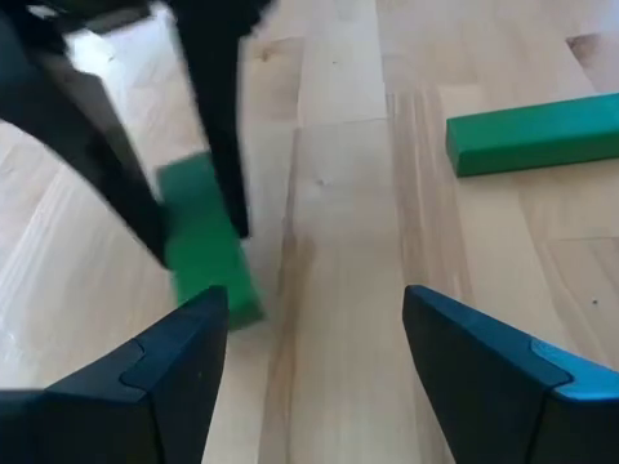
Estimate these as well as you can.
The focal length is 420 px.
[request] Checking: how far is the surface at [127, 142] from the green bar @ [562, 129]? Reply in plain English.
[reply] Straight-line distance, the surface at [127, 142] to the green bar @ [562, 129]: 16.4 centimetres.
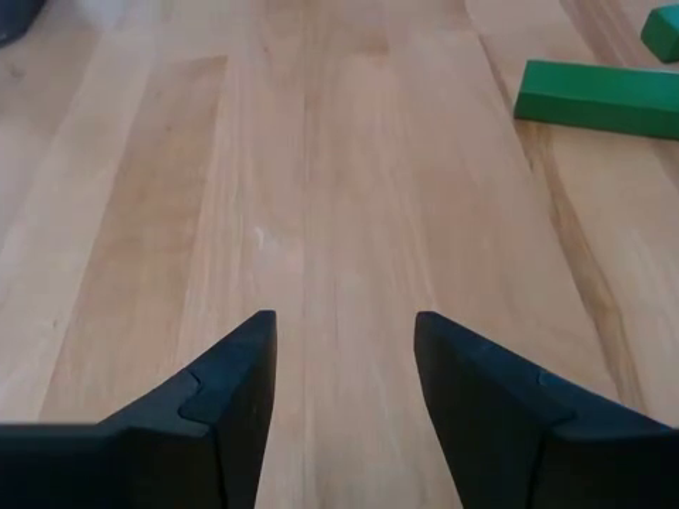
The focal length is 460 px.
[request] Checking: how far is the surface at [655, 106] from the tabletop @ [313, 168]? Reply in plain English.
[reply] Straight-line distance, the surface at [655, 106] to the tabletop @ [313, 168]: 13.8 centimetres.
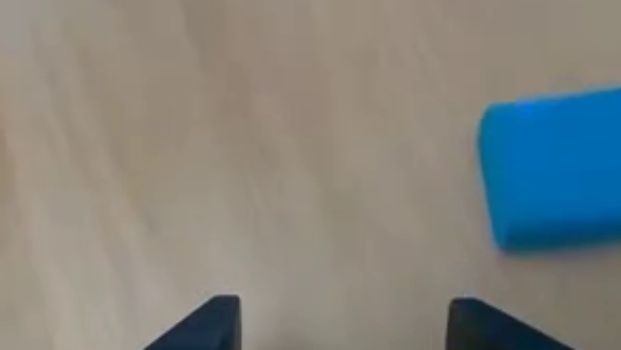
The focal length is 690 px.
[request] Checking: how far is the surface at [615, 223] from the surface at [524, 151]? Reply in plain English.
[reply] Straight-line distance, the surface at [615, 223] to the surface at [524, 151]: 1.9 centimetres.
